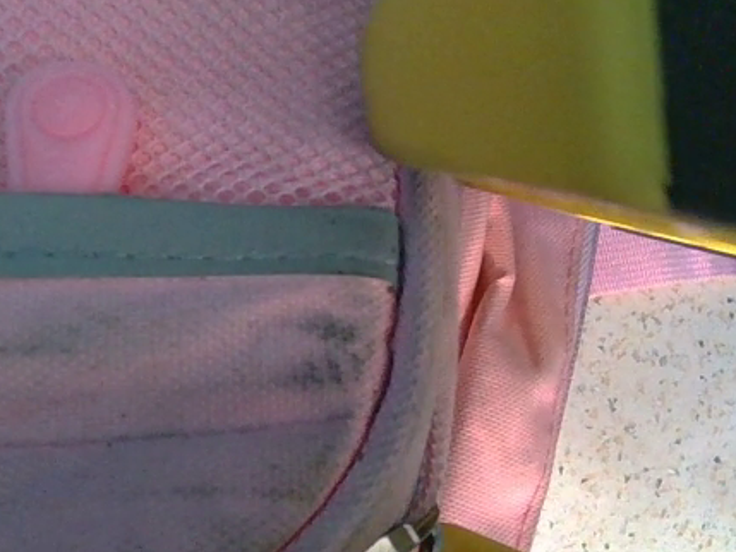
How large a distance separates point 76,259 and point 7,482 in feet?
0.08

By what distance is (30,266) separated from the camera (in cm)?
6.7

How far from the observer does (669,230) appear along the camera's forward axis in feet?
0.15

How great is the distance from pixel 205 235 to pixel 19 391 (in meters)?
0.02

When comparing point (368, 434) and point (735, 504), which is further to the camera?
point (735, 504)

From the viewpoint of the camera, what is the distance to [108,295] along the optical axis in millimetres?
67

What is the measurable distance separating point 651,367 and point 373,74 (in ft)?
0.60

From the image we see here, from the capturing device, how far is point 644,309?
22.0 centimetres

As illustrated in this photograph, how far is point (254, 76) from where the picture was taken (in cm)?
6.9

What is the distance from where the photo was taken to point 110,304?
67 mm

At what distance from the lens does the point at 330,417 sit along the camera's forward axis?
69mm

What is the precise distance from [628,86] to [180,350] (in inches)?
1.88

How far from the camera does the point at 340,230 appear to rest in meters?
0.07

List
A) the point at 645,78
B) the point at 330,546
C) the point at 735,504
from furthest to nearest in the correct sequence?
the point at 735,504, the point at 330,546, the point at 645,78

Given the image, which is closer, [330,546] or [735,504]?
[330,546]

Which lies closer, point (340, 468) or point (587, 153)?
point (587, 153)

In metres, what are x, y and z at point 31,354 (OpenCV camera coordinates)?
(-0.033, 0.008, 0.066)

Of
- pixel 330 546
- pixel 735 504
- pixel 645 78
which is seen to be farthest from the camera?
pixel 735 504

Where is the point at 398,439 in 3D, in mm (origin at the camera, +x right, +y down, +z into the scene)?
(3, 17, 69)

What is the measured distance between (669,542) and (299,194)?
0.20 meters

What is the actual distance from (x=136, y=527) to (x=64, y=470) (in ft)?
0.04

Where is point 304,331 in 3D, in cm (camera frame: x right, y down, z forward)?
(-0.6, 0.6, 6.9)

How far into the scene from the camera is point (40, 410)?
0.07 meters
